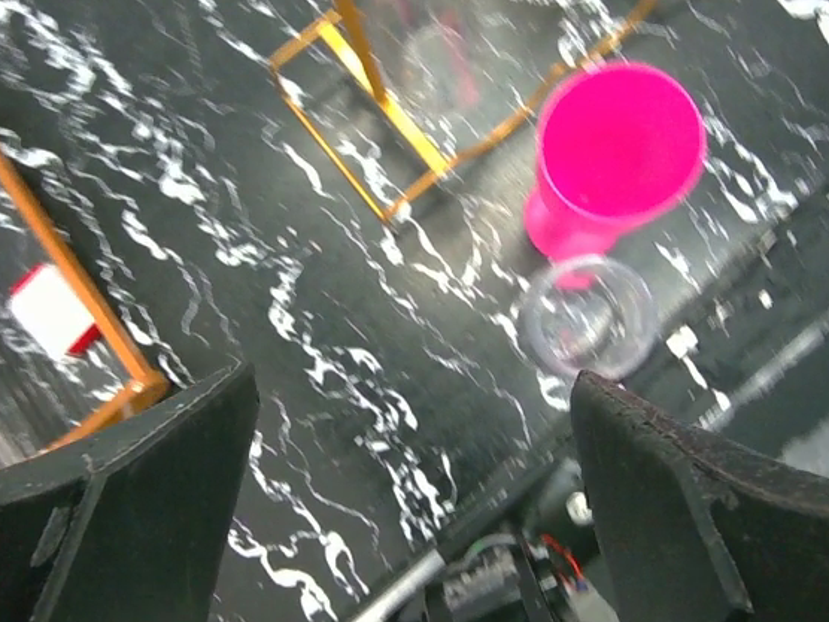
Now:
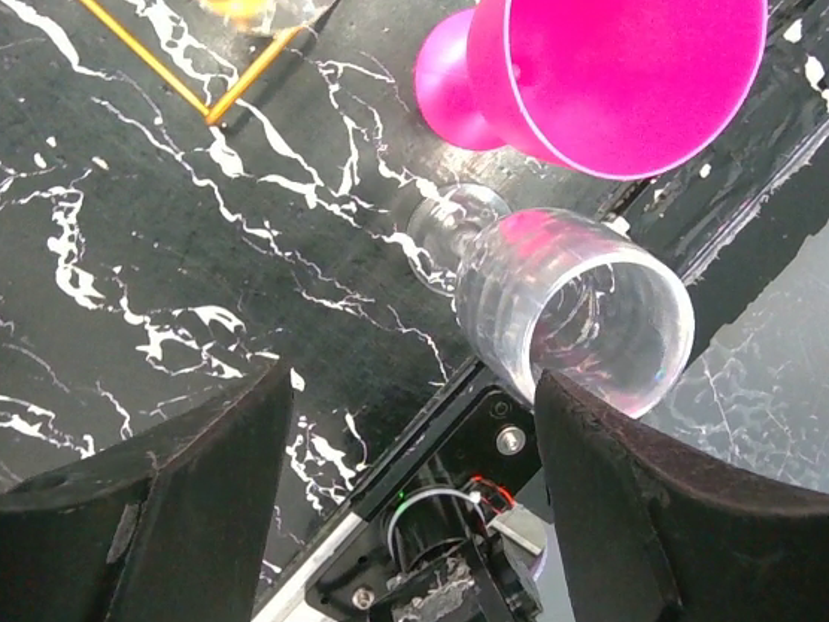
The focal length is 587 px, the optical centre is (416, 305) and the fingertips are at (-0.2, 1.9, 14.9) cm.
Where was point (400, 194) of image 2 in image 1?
[507, 289]
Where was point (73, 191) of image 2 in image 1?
[297, 263]
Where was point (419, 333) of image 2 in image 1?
[510, 397]
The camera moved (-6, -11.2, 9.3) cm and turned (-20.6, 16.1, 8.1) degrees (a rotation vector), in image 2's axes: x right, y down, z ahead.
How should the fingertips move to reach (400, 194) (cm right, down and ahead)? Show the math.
Match in image 1: (507, 289)
Lens distortion: small
Without the rotation = (507, 289) rotated by (20.6, -16.1, -8.1) degrees = (321, 64)
Shift in y = 64 - 194 = -130 px
Pixels from centre = 64 - 305 = -241 px
Depth = (focal length * move down - pixels from centre * move ahead) / shift = (587 * (-11.2) - (-241) * 9.3) / (-130) = (-6574.4 - (-2241.3)) / (-130) = -4333.1 / (-130) = 33.3 cm
Right of the camera = (x - centre x) * depth / focal length = (400 - 416) * 33.3 / 587 = -0.9 cm
Down from the camera = (y - centre y) * depth / focal length = (194 - 305) * 33.3 / 587 = -6.3 cm
From the fingertips = (right, down, depth) - fingertips = (-0.9, -6.3, 33.3) - (-0.2, 1.9, 14.9) = (-0.7, -8.2, 18.4) cm
Would the fingertips close on that exact spot? no
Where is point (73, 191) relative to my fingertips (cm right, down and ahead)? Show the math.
Match in image 1: (297, 263)
Lens distortion: small
Without the rotation = (297, 263) rotated by (20.6, -16.1, -8.1) degrees = (63, 51)
Shift in y = 51 - 191 = -140 px
Pixels from centre = 51 - 305 = -254 px
Depth = (focal length * move down - pixels from centre * move ahead) / shift = (587 * (-11.2) - (-254) * 9.3) / (-140) = (-6574.4 - (-2362.2)) / (-140) = -4212.2 / (-140) = 30.1 cm
Right of the camera: about -17.8 cm
Down from the camera: about -5.9 cm
From the fingertips = (right, down, depth) - fingertips = (-17.8, -5.9, 30.1) - (-0.2, 1.9, 14.9) = (-17.6, -7.8, 15.2) cm
Would the fingertips close on that exact spot? no
